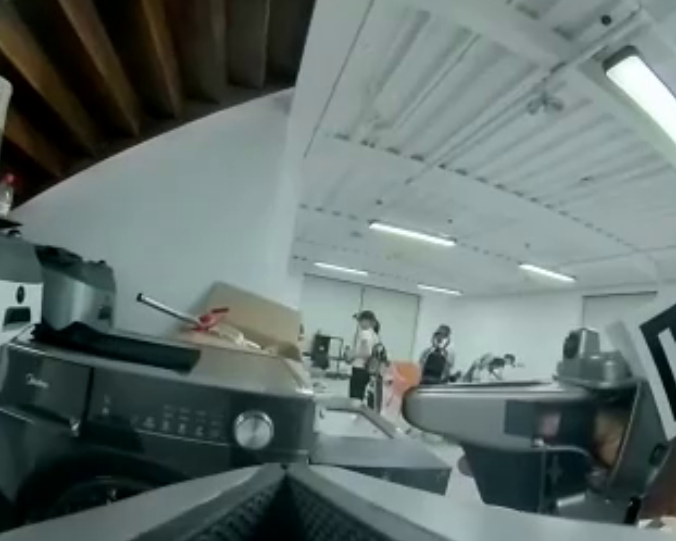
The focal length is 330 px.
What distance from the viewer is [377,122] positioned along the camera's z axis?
101.72 inches

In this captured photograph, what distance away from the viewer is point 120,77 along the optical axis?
128.4 centimetres

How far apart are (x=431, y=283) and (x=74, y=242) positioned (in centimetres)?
517.7

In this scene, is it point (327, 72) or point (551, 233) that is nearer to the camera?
point (327, 72)

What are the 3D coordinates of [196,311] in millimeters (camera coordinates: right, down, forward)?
(-823, 238, 1788)

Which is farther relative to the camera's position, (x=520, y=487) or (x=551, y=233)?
(x=551, y=233)

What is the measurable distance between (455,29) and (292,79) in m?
1.041

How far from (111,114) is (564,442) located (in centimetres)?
211.6

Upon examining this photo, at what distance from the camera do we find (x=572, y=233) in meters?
3.961

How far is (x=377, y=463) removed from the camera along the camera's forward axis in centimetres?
97.1

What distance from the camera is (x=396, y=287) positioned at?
216.73 inches

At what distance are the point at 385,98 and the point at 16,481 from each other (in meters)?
2.699

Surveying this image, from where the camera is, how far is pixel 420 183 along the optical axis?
3.494m

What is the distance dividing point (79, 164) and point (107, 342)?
167.0cm

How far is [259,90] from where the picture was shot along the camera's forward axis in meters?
1.969

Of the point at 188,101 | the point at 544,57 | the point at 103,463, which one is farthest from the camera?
the point at 188,101

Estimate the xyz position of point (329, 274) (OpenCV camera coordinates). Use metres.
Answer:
(-0.132, 0.066, 5.157)

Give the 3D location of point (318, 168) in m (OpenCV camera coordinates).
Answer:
(-0.187, -1.072, 3.385)

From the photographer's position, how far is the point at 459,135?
259.8cm

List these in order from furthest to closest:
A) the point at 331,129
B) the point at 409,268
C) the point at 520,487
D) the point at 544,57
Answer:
the point at 409,268 → the point at 331,129 → the point at 544,57 → the point at 520,487

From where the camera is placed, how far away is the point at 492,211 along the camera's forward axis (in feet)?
12.594

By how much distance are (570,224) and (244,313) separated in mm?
3977

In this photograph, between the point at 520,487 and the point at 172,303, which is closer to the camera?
the point at 520,487
